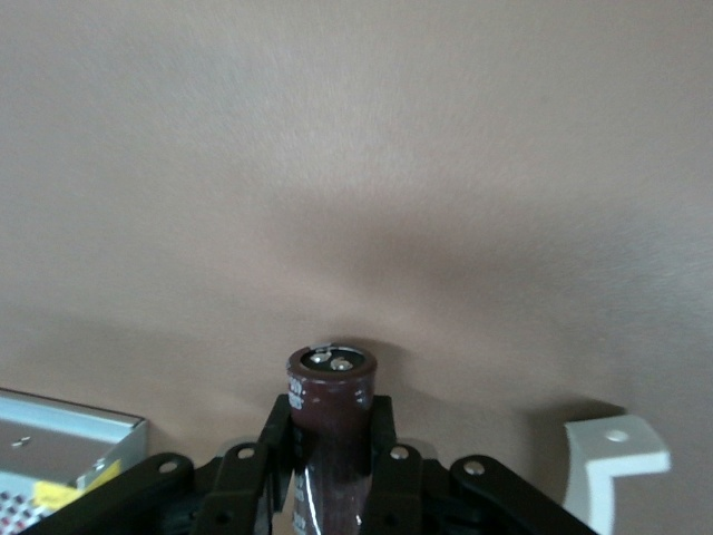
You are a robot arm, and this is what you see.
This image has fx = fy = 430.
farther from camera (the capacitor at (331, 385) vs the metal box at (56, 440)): The metal box.
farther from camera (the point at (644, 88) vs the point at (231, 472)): The point at (644, 88).
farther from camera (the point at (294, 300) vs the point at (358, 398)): The point at (294, 300).
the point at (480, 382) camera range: 6.5 inches.
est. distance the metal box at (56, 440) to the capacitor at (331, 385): 4.9 inches.
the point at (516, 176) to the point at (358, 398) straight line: 3.7 inches.
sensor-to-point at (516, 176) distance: 5.9 inches.
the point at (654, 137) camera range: 5.6 inches.
